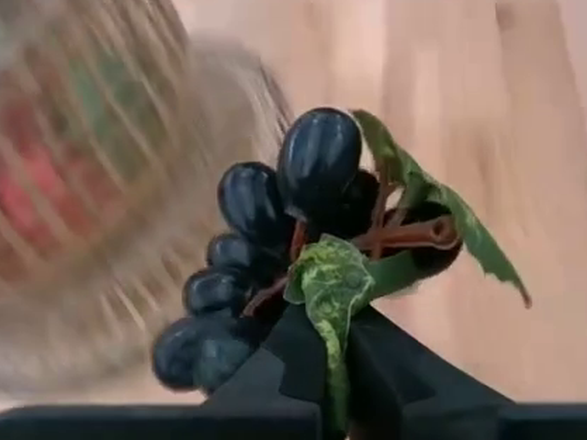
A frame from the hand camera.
(1) How far away from the viewer does the spot at (472, 163) sit? Answer in a sentence.
Solution: The spot at (472, 163) sits 32 centimeters from the camera.
(2) what is distance of the spot at (65, 349) to the camera
Answer in a sentence.
Solution: Measured from the camera, the spot at (65, 349) is 31 centimeters away.
(3) For the log: distance between the spot at (491, 229) and the spot at (3, 398)? Answer in a sentence.
Solution: The real-world distance between the spot at (491, 229) and the spot at (3, 398) is approximately 35 centimeters.
(4) How far away from the viewer does the spot at (551, 371) sit? Answer in a sentence.
Solution: The distance between the lens and the spot at (551, 371) is 24 centimeters.
